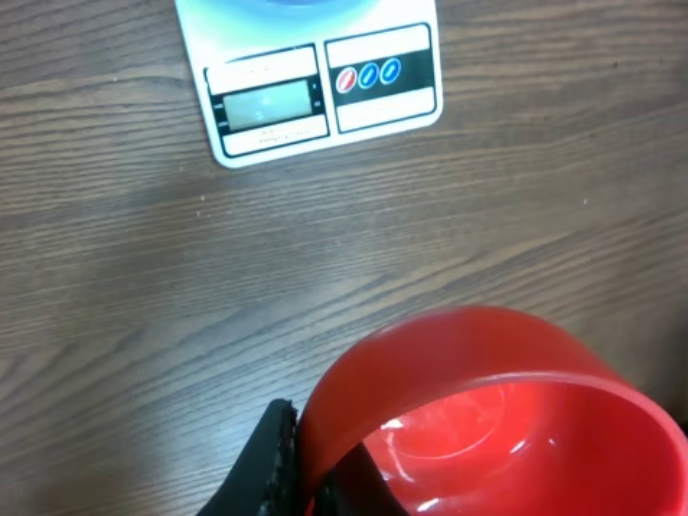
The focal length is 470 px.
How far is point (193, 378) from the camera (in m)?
0.336
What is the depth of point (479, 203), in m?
0.344
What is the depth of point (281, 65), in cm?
27.7
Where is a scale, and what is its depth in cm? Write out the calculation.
Position in the image: (318, 69)
Opposite edges: (197, 84), (438, 66)
Apparent span = √((438 - 197)² + (84 - 66)²) = 242 px
Actual span ≈ 15.0 cm
Depth = focal length · actual span / apparent span = 470 · 15.0 / 242 = 29.1 cm
